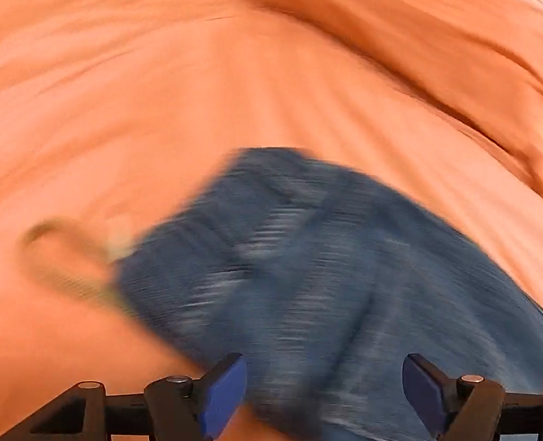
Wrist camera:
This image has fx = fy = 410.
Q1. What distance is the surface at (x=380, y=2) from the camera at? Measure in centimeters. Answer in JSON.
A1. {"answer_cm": 53.5}

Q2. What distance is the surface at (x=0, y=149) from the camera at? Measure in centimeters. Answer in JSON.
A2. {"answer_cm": 25.4}

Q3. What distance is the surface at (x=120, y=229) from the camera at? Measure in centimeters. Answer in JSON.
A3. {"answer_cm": 25.0}

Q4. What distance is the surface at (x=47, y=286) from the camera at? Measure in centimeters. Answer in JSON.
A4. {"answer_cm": 20.9}

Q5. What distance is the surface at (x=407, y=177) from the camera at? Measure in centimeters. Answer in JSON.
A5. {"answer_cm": 40.3}

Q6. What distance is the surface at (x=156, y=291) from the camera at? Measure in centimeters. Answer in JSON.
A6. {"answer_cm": 22.1}

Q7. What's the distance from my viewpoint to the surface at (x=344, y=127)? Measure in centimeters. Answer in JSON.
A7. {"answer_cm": 42.6}

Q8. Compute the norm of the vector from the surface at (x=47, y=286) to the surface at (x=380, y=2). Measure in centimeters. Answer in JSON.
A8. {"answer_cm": 56.6}

